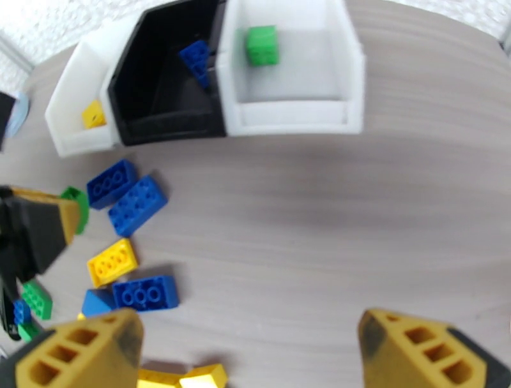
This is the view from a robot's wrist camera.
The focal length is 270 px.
Which half of the photo should I crop off to remove the studded blue lego at column 110, row 185, right or left?
1) right 2) left
-> 2)
Using top-left origin pixel coordinates, which of the green brick at column 261, row 39 or the blue brick at column 155, row 293 has the minimum vertical coordinate?
1) the blue brick 2) the green brick
-> 2)
With pixel x growing to the right, is the studded blue lego at column 110, row 185's x-coordinate larger or smaller than the gripper's in the camera image?
1) larger 2) smaller
-> 2)
Which side edge of the frame is the blue brick at column 155, row 293 farthest from: right or left?
1) right 2) left
-> 1)
In the camera image, which one lacks the other on its left side: the green brick at column 261, row 39 or the yellow lego at column 115, row 260?
1) the green brick 2) the yellow lego
-> 2)
Moving your eyes upward from the bottom of the picture, which do you hit first: the blue brick at column 155, row 293 or the studded blue lego at column 110, row 185?
1) the studded blue lego 2) the blue brick
-> 2)
